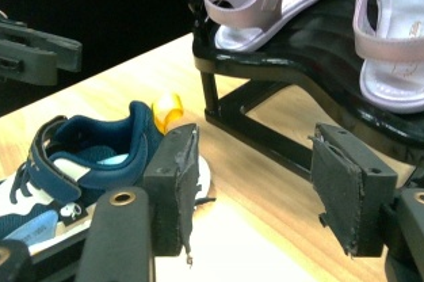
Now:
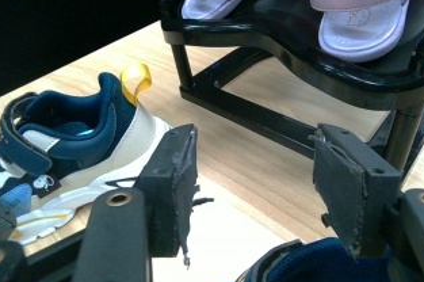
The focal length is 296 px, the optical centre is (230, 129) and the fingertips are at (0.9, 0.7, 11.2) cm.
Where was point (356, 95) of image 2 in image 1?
[395, 148]
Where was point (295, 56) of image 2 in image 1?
[333, 98]
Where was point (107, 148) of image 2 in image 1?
[136, 179]
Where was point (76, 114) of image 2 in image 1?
[104, 139]
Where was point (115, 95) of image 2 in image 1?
[148, 126]
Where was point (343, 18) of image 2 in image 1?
[387, 65]
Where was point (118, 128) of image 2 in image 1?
[148, 158]
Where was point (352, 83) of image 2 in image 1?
[392, 135]
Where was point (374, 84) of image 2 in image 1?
[417, 139]
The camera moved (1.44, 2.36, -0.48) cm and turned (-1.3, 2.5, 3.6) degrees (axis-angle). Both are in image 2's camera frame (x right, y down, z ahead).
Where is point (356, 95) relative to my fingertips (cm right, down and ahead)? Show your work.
Same point in image 1: (395, 148)
Lens distortion: small
Corrected for the turn = (395, 148) rotated by (1.3, -2.5, -3.6) degrees = (379, 131)
Disparity in y = 131 - 95 = 36 px
Pixels from centre = 131 - 129 = 2 px
Depth = (focal length × move down - pixels from centre × move ahead) / disparity = (296 × 2.36 - 2 × (-0.48)) / 36 = (698.56 - (-0.96)) / 36 = 699.52 / 36 = 19.4 cm
Right of the camera = (x - centre x) × depth / focal length = (356 - 230) × 19.4 / 296 = 8.3 cm
Down from the camera = (y - centre y) × depth / focal length = (95 - 129) × 19.4 / 296 = -2.2 cm
From the fingertips = (right, down, depth) - fingertips = (8.3, -2.2, 19.4) - (0.9, 0.7, 11.2) = (7.4, -2.9, 8.2) cm
Is that point where the fingertips would close? no
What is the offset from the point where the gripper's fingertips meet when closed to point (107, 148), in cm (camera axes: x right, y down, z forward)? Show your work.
Same point in image 1: (136, 179)
Lens distortion: small
Corrected for the turn = (136, 179) rotated by (1.3, -2.5, -3.6) degrees = (125, 179)
Disparity in y = 179 - 148 = 31 px
Pixels from centre = 179 - 129 = 50 px
Depth = (focal length × move down - pixels from centre × move ahead) / disparity = (296 × 2.36 - 50 × (-0.48)) / 31 = (698.56 - (-24)) / 31 = 722.56 / 31 = 23.3 cm
Right of the camera = (x - centre x) × depth / focal length = (107 - 230) × 23.3 / 296 = -9.7 cm
Down from the camera = (y - centre y) × depth / focal length = (148 - 129) × 23.3 / 296 = 1.5 cm
From the fingertips = (right, down, depth) - fingertips = (-9.7, 1.5, 23.3) - (0.9, 0.7, 11.2) = (-10.6, 0.8, 12.1) cm
Is that point where the fingertips would close? no
